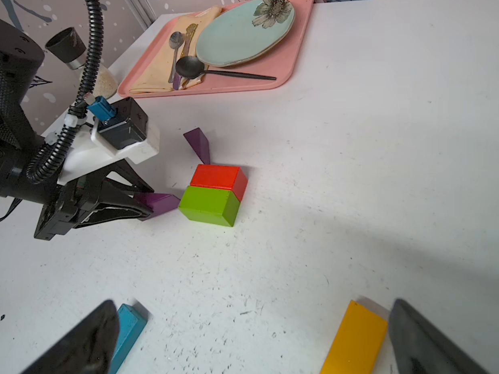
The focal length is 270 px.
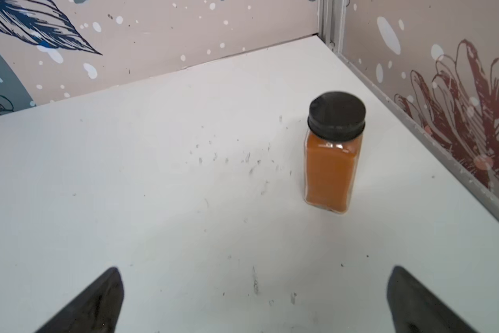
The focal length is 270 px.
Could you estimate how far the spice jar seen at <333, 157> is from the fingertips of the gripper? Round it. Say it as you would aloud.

Thirteen centimetres

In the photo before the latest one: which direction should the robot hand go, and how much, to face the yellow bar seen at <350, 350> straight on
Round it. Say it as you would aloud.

Seven centimetres right, twelve centimetres down

